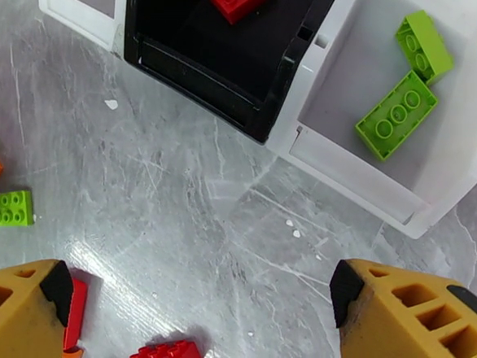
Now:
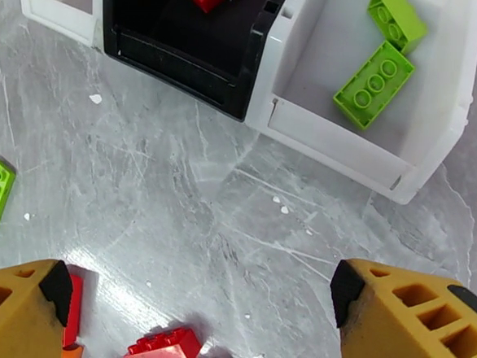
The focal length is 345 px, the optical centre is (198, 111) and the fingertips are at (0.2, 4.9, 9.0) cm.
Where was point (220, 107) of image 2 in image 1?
[241, 128]
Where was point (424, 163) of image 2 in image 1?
[439, 202]
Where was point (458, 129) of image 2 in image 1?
out of view
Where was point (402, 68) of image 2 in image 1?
[425, 100]
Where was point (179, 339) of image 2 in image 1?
[182, 352]
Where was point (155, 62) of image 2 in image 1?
[176, 75]
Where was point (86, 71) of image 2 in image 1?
[103, 74]
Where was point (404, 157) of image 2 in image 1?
[420, 194]
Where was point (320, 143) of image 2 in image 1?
[338, 173]
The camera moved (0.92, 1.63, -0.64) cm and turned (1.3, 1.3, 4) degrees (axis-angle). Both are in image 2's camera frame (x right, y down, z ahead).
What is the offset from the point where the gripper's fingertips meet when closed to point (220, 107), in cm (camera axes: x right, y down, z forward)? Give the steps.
In image 1: (241, 128)
Lens distortion: small
Without the rotation = (241, 128) rotated by (-1.3, -1.3, -4) degrees = (234, 133)
Parallax in y = 133 - 107 = 26 px
Pixels from centre = 133 - 111 = 22 px
Depth = (focal length × move down - pixels from centre × move ahead) / parallax = (345 × 1.63 - 22 × (-0.64)) / 26 = (562.35 - (-14.08)) / 26 = 576.43 / 26 = 22.2 cm
Right of the camera = (x - centre x) × depth / focal length = (220 - 198) × 22.2 / 345 = 1.4 cm
Down from the camera = (y - centre y) × depth / focal length = (107 - 111) × 22.2 / 345 = -0.3 cm
From the fingertips = (right, down, depth) - fingertips = (1.4, -0.3, 22.2) - (0.2, 4.9, 9.0) = (1.2, -5.2, 13.2) cm
Between the fingers? no
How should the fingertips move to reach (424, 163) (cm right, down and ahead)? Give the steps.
In image 1: (439, 202)
Lens distortion: too large to triangulate
Estimated depth ≈ 15.9 cm
Right of the camera ≈ 12.8 cm
Down from the camera ≈ 2.9 cm
From the fingertips = (right, down, depth) - fingertips = (12.8, 2.9, 15.9) - (0.2, 4.9, 9.0) = (12.6, -2.0, 6.9) cm
Between the fingers? no
